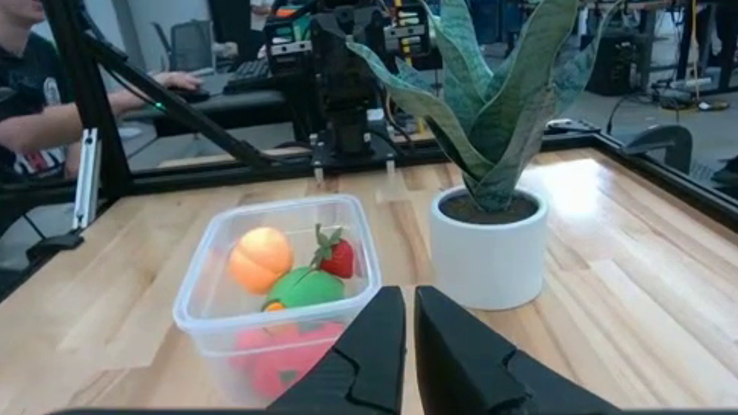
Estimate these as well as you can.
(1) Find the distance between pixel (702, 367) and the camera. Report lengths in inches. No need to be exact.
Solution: Roughly 12 in.
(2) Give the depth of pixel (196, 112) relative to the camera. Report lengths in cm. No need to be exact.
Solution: Somewhere near 72 cm.
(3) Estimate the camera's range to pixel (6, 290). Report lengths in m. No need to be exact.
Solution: Somewhere near 0.50 m.
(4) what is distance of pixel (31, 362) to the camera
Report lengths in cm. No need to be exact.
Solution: 38 cm, roughly.
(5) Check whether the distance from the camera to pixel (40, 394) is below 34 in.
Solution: yes
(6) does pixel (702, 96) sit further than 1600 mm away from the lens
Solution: yes
